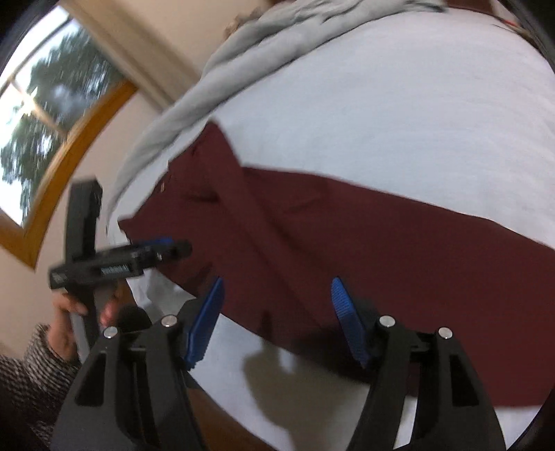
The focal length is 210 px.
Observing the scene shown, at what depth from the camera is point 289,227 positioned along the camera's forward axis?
0.221 meters

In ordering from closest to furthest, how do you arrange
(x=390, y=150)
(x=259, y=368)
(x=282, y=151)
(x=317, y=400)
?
(x=317, y=400), (x=259, y=368), (x=390, y=150), (x=282, y=151)

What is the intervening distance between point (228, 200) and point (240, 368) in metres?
0.221

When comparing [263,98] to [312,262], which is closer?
[312,262]

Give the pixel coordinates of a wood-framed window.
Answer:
(41, 103)

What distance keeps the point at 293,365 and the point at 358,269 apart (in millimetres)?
107

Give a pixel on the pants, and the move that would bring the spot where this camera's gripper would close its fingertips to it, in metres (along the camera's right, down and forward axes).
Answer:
(347, 243), offset (0.063, -0.024, 0.061)

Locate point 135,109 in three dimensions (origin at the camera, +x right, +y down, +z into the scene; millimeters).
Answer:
(-938, -791, 1007)

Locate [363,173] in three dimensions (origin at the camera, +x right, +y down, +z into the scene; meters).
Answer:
(0.099, -0.064, 0.228)

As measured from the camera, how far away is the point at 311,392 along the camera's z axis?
14.8cm

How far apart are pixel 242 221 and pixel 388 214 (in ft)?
0.563

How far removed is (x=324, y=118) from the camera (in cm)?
32.0

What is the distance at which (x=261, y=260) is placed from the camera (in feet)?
0.757

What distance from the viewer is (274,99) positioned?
1.496 feet

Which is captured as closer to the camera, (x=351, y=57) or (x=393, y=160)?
(x=393, y=160)

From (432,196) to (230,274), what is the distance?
0.238 metres

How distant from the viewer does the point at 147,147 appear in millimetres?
622

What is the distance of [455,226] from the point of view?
144 mm

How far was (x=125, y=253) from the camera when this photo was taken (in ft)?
0.479
